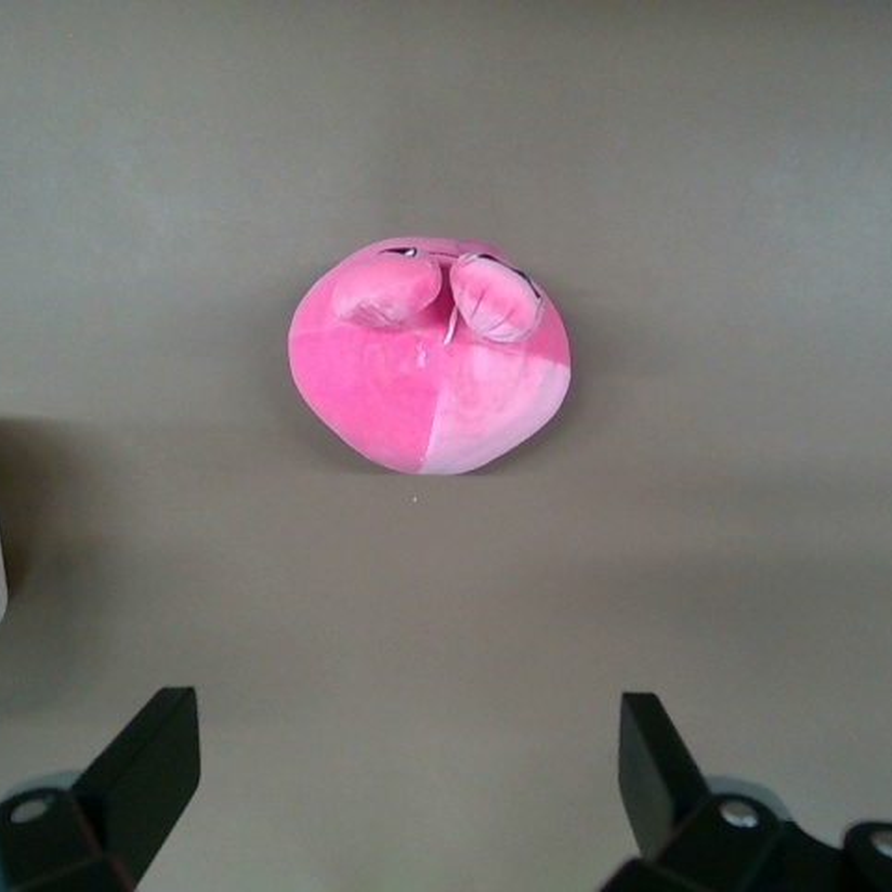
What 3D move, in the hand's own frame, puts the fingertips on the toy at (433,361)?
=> 0.4 centimetres to the left, 8.0 centimetres up and 25.9 centimetres forward.
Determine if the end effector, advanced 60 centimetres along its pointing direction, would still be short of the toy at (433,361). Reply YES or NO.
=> NO.
